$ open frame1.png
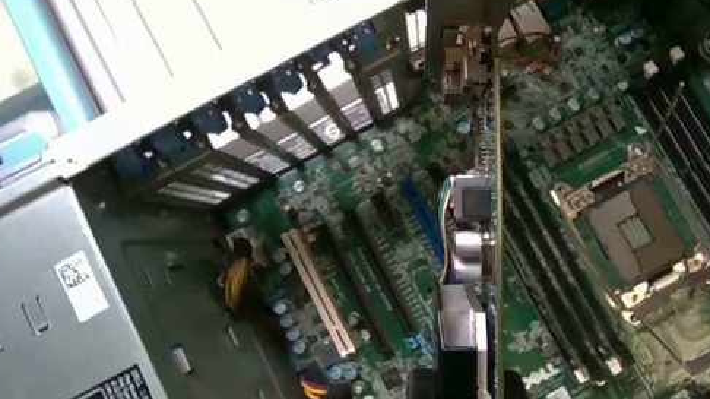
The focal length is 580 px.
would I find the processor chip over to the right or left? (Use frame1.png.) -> Right.
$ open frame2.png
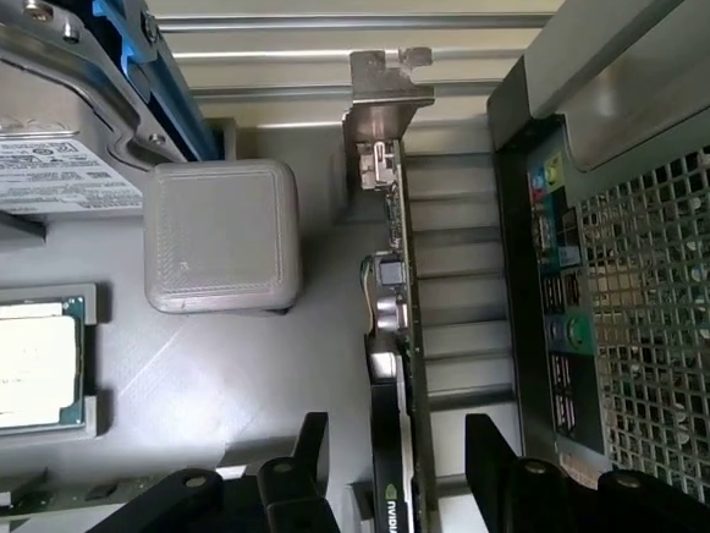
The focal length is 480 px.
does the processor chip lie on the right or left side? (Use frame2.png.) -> Left.
